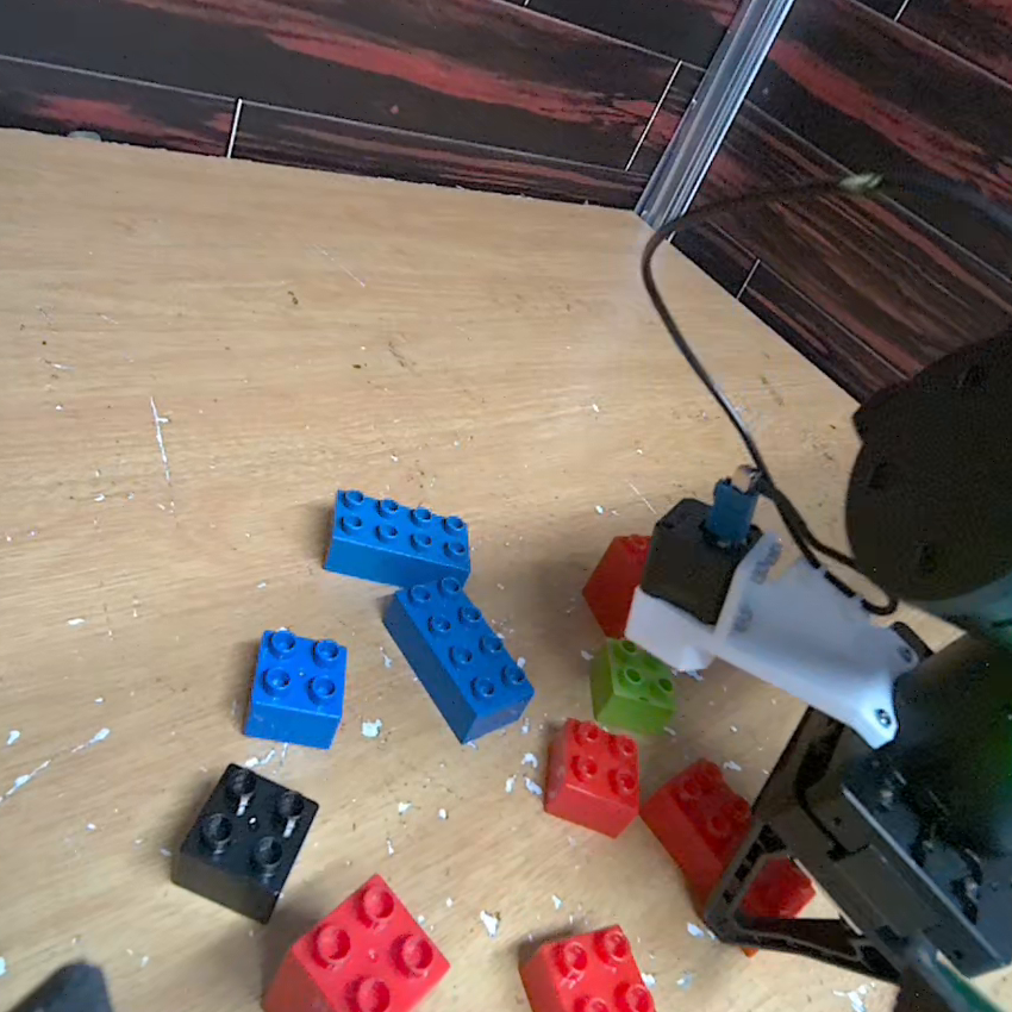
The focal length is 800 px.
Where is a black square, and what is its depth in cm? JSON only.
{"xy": [244, 836], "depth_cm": 23.7}
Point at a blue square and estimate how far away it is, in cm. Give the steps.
Location: (298, 687)
Edges: (252, 680), (345, 697)
Size in pixels = √((345 - 252)² + (697 - 680)²) = 95 px
Real size ≈ 3.2 cm
Distance from the camera = focal length × real size / size in pixels = 800 × 3.2 / 95 = 26.9 cm
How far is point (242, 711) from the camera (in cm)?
28.8
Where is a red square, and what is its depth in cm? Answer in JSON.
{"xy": [357, 979], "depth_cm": 20.6}
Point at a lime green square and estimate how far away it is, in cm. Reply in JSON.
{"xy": [631, 681], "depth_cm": 34.1}
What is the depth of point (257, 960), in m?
0.235
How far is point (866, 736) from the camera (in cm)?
24.2
